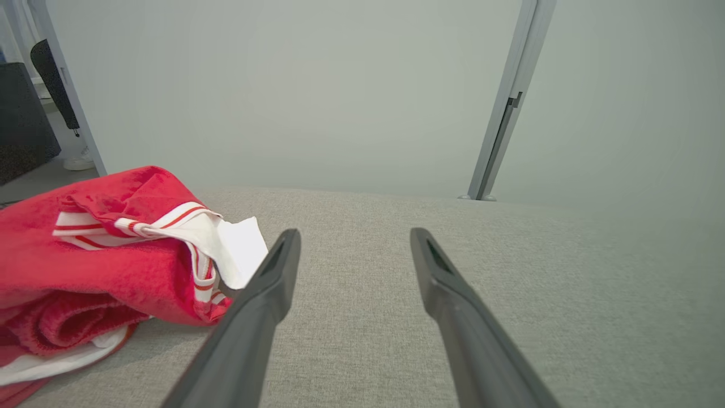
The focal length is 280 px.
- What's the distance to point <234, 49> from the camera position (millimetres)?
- about 564 mm
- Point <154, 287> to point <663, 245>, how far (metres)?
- about 0.597 m
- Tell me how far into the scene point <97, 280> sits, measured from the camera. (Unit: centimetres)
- about 15.5 cm
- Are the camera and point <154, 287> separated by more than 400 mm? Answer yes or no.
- no
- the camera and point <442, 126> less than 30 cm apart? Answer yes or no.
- no
